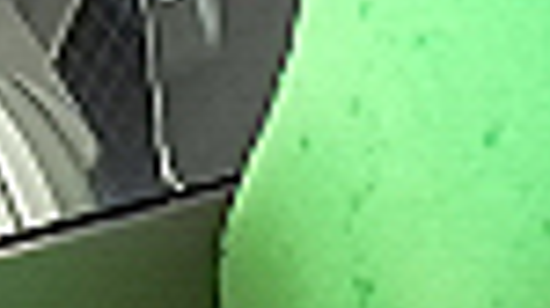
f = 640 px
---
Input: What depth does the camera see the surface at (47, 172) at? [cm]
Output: 69.7
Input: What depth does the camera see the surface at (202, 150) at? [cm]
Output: 67.1
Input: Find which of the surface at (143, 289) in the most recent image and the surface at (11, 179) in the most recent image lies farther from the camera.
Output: surface at (11, 179) in the most recent image
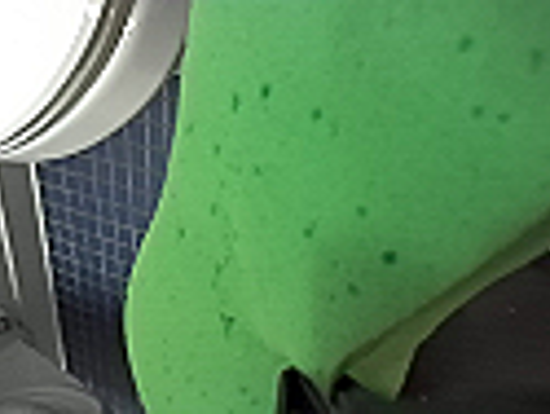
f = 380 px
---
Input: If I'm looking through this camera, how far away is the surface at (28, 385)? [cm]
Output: 88.7
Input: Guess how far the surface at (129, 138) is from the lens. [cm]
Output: 81.0
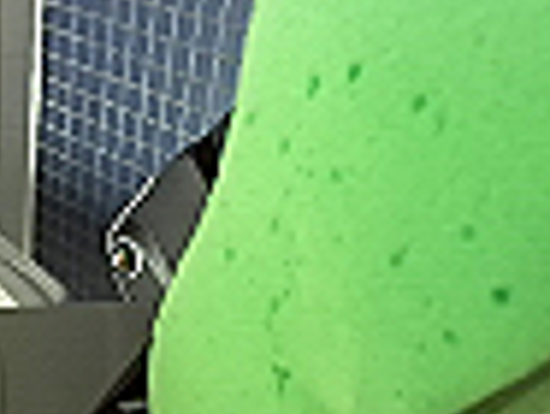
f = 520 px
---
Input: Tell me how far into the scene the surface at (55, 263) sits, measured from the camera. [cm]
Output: 130.5
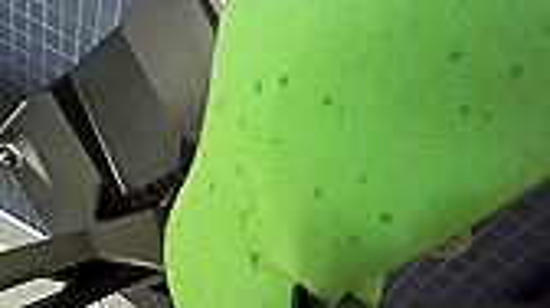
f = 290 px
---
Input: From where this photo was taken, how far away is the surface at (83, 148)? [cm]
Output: 46.7
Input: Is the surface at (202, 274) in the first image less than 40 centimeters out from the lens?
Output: Yes
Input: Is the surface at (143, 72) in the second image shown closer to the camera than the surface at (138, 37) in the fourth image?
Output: Yes
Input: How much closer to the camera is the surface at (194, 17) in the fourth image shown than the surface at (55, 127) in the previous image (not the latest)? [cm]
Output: 86.2
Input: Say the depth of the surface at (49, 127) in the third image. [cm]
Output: 120.9
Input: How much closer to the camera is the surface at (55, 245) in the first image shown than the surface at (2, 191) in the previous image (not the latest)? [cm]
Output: 106.2
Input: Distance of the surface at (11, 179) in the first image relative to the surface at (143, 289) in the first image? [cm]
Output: 52.8
